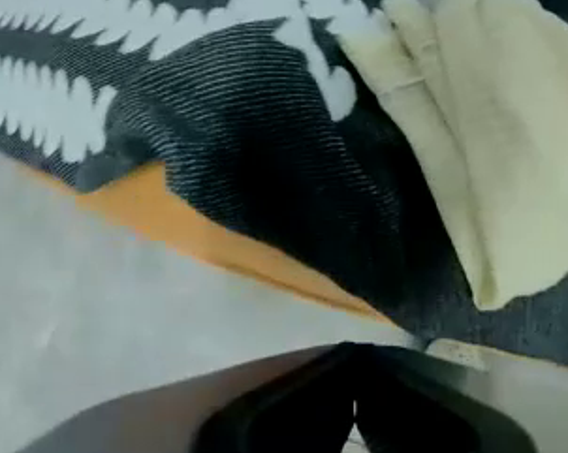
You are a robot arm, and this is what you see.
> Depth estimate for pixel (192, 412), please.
Approx. 6.0 cm.
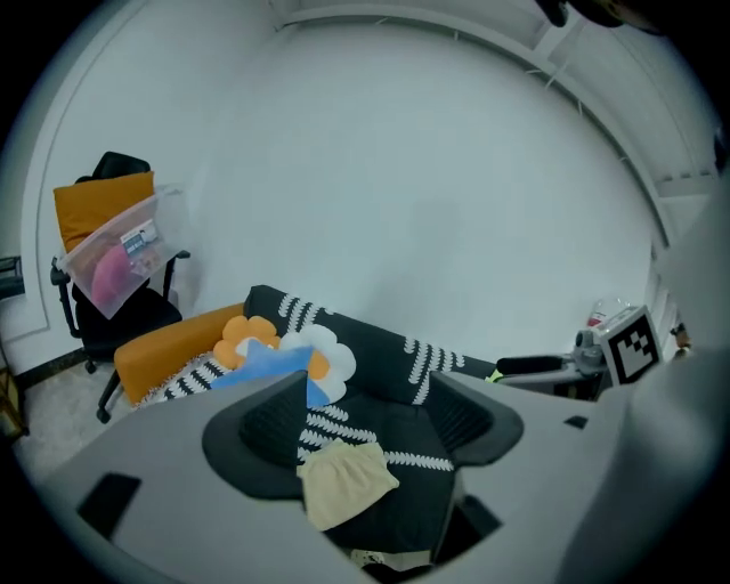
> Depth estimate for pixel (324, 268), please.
Approx. 73.9 cm.
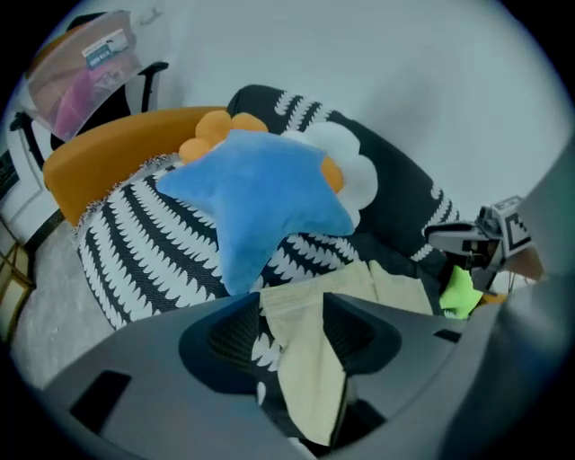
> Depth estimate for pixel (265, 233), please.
Approx. 18.3 cm.
